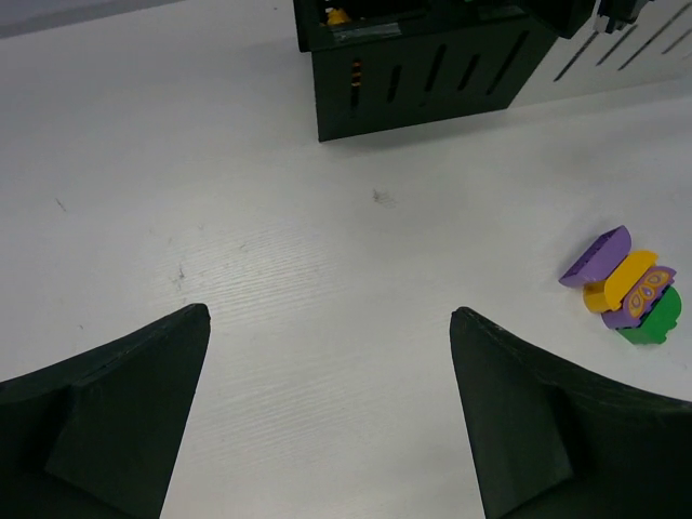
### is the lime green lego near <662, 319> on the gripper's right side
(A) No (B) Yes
(B) Yes

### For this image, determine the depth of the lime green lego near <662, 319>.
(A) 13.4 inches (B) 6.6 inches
(A) 13.4 inches

